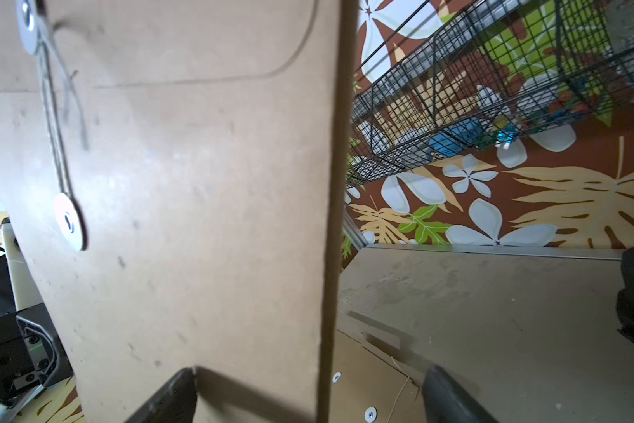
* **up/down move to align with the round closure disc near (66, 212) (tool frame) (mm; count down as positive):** -42
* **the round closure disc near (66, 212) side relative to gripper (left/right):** left
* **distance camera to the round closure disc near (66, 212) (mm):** 120
